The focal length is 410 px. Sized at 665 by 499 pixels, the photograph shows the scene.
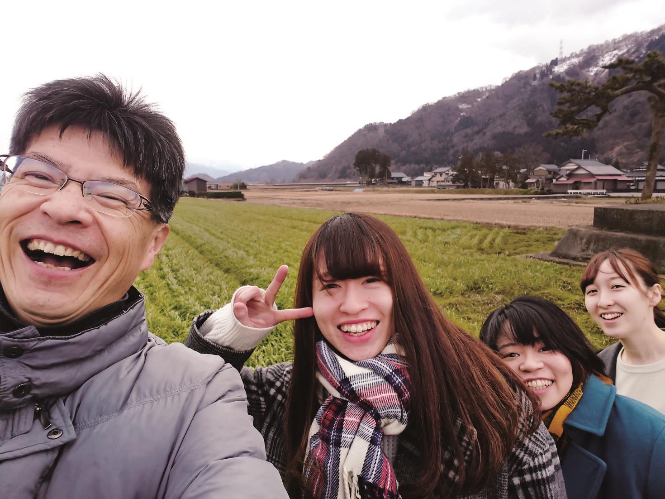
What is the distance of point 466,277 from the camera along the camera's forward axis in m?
8.22

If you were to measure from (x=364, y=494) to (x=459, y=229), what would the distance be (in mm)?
15444

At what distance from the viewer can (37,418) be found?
1180mm

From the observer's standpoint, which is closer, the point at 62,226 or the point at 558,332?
the point at 62,226

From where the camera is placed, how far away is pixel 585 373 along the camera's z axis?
7.18 feet

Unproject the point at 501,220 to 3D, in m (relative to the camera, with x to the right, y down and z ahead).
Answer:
(8.15, -1.39, 19.69)

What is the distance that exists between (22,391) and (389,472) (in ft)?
4.10

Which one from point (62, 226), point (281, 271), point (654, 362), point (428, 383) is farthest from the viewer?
point (654, 362)

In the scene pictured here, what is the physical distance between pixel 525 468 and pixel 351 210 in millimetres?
30768

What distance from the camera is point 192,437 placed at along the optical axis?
48.4 inches

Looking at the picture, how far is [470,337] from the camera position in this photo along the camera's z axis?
1.98 metres

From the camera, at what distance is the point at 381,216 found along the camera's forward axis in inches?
940

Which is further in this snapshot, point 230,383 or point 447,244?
point 447,244

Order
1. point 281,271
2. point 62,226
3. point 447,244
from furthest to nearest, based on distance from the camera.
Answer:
point 447,244 → point 281,271 → point 62,226

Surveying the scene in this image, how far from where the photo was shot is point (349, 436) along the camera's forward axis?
5.22 feet

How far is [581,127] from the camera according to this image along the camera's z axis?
13.9 meters

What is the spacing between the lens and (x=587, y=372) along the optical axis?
2203mm

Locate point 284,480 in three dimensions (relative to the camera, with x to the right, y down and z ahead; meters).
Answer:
(-0.22, 1.08, 1.91)

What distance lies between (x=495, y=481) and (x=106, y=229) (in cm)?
182

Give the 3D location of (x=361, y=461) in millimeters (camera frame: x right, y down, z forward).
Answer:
(109, 806, 1555)

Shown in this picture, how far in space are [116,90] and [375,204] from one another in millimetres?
36185

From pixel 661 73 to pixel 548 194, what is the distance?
141 ft

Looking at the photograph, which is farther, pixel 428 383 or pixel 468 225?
pixel 468 225
